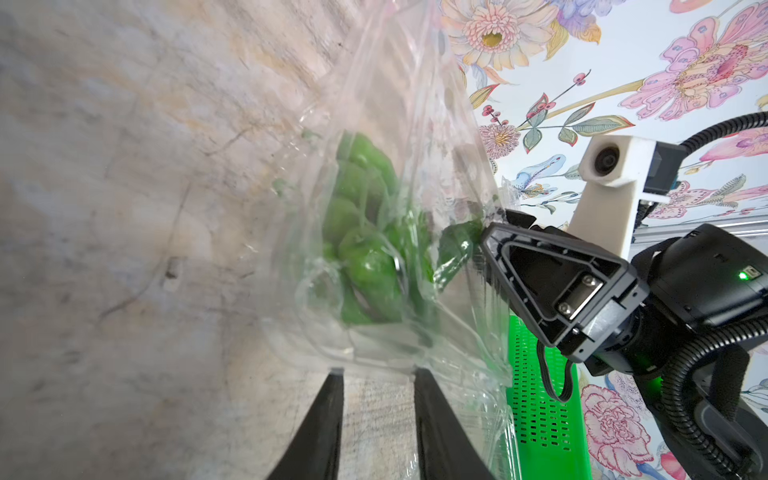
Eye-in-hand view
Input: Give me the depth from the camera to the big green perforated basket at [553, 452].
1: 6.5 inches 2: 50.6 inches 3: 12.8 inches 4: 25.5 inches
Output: 3: 12.8 inches
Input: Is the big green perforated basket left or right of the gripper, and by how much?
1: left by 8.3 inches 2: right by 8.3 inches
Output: 2: right by 8.3 inches
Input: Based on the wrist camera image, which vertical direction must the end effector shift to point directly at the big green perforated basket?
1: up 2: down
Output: 2: down
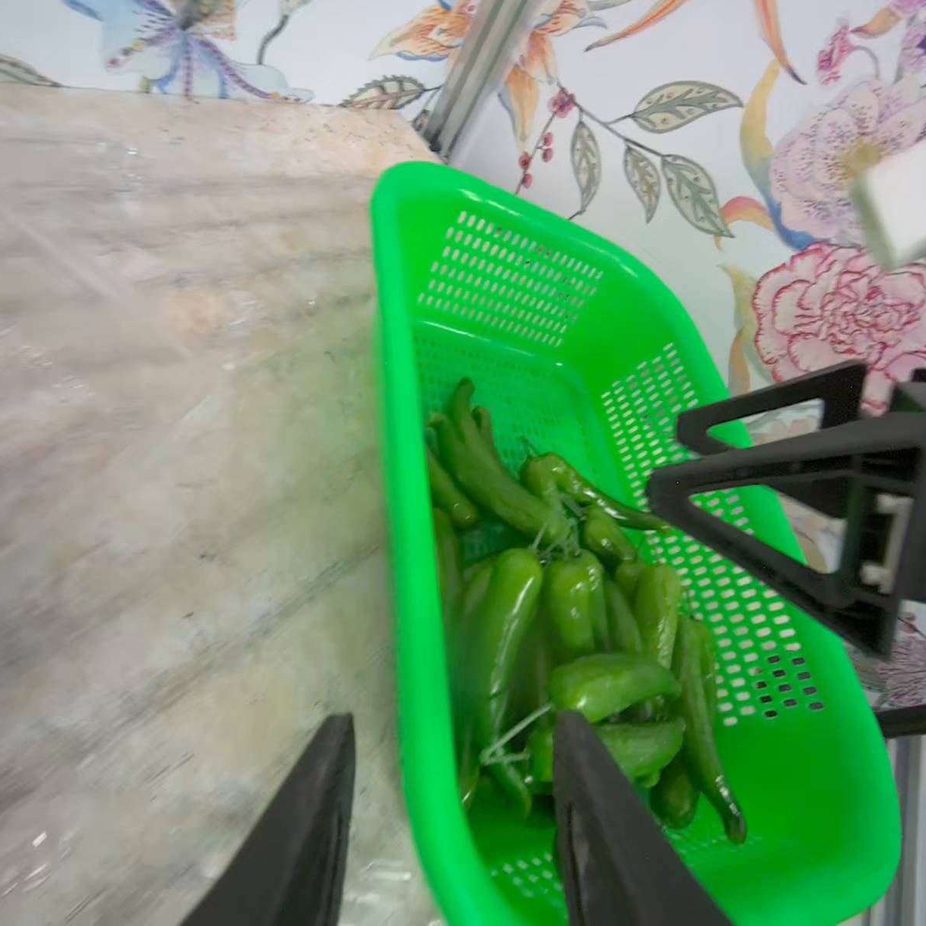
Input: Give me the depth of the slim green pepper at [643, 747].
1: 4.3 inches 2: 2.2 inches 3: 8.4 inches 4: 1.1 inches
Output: 3: 8.4 inches
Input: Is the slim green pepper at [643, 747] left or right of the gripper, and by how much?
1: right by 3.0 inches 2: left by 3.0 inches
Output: 1: right by 3.0 inches
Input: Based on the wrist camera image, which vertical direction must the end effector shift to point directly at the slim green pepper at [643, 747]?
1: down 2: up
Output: 1: down
